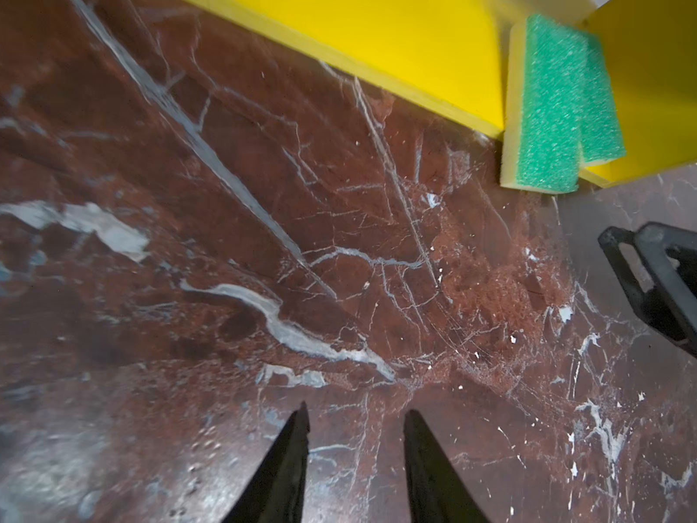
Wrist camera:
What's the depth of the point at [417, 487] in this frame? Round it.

approx. 8 cm

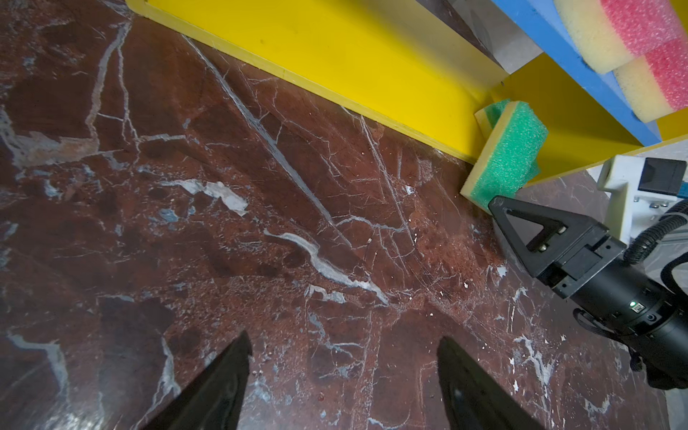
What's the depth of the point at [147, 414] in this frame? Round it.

approx. 13 cm

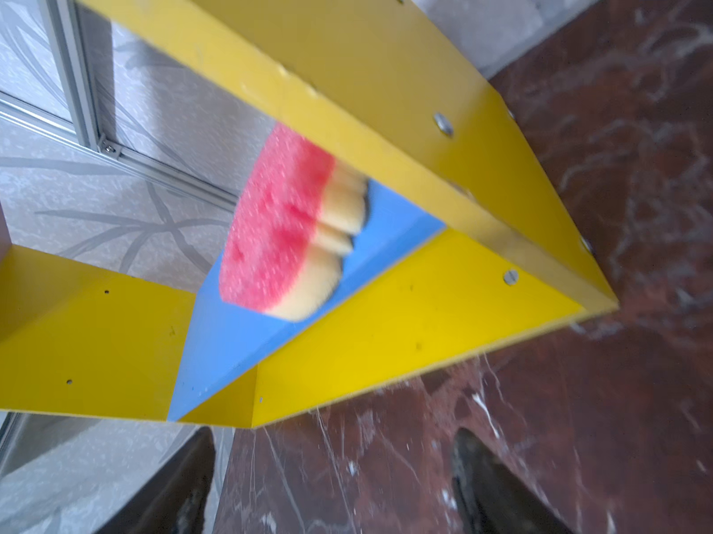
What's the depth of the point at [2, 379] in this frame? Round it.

approx. 32 cm

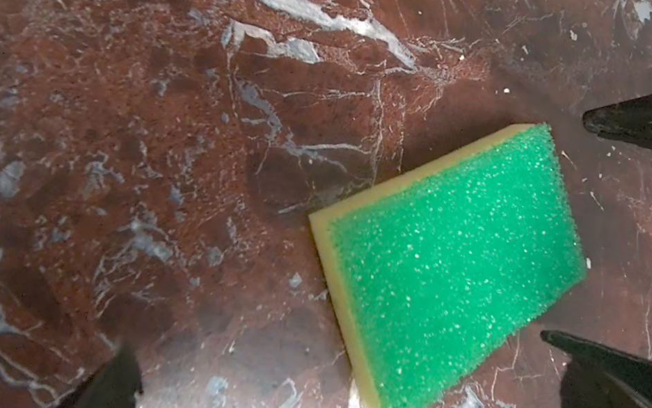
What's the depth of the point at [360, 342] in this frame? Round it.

approx. 16 cm

